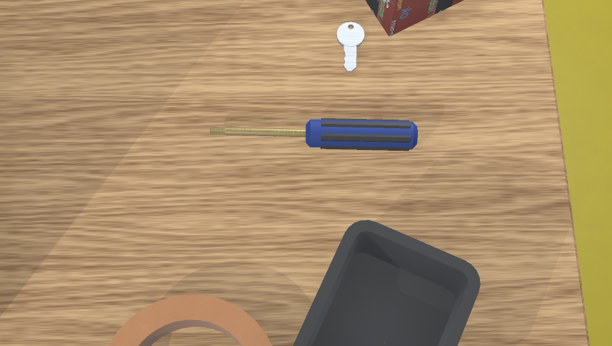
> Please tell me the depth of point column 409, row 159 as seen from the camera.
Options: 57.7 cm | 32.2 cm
57.7 cm
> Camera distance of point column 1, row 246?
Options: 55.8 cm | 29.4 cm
55.8 cm
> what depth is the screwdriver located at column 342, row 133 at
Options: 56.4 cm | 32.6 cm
56.4 cm
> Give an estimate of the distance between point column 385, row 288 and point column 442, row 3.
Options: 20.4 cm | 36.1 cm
20.4 cm
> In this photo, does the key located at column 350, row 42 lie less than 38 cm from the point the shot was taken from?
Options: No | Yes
No
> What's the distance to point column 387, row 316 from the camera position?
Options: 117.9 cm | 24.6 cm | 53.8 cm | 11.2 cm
53.8 cm
